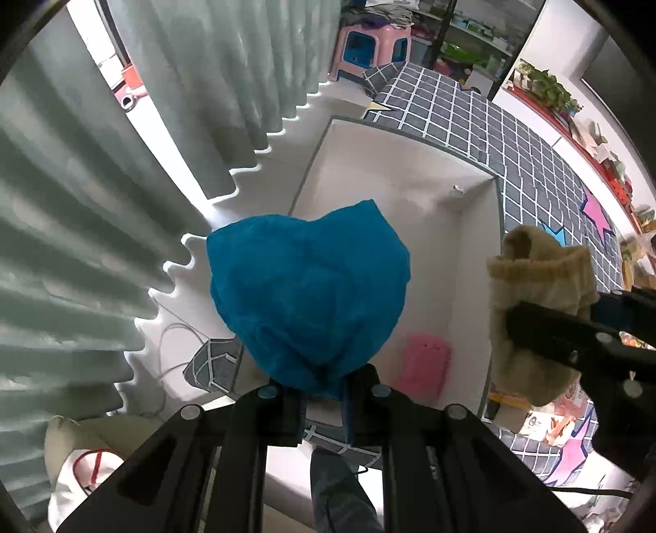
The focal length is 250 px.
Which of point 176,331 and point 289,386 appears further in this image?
point 176,331

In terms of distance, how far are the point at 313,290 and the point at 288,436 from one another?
46 mm

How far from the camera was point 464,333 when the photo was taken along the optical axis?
0.23 metres

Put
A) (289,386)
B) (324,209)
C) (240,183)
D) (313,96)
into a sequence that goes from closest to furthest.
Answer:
(289,386), (324,209), (240,183), (313,96)

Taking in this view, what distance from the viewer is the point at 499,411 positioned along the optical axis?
9.41 inches

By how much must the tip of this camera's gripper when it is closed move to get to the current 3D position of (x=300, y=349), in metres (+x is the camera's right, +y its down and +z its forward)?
(-0.006, -0.013, -0.055)

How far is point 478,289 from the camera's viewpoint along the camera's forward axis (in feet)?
0.74

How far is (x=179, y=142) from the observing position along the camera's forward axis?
0.59 meters

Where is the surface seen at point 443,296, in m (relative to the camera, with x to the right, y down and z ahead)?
(0.147, 0.020, 0.279)

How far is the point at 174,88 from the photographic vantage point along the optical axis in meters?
0.41

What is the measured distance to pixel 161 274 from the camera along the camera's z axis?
0.77 metres

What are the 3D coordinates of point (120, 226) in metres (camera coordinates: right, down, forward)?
(-0.540, -0.142, 0.506)

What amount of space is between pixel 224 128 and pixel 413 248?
74.3 cm

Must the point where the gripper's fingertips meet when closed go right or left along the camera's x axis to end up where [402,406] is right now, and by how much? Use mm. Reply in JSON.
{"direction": "right", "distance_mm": 26}

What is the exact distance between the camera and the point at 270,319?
0.07 meters

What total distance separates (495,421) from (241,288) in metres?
0.36

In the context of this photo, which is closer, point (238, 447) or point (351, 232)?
point (238, 447)

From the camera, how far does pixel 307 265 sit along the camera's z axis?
0.08 meters

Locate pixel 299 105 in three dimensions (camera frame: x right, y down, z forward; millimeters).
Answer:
(-112, -866, 1034)

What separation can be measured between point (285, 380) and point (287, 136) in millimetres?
1165

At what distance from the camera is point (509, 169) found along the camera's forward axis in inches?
13.48

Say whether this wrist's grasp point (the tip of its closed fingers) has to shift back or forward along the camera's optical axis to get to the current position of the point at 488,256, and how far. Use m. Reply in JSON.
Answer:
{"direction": "forward", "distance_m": 0.091}

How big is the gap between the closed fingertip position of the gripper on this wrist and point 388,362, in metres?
0.16

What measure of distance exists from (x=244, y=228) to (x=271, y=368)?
5.0cm

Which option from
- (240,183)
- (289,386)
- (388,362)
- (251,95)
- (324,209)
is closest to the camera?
(289,386)

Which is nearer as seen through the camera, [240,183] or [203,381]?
[203,381]

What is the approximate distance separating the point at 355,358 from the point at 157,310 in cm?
95.3
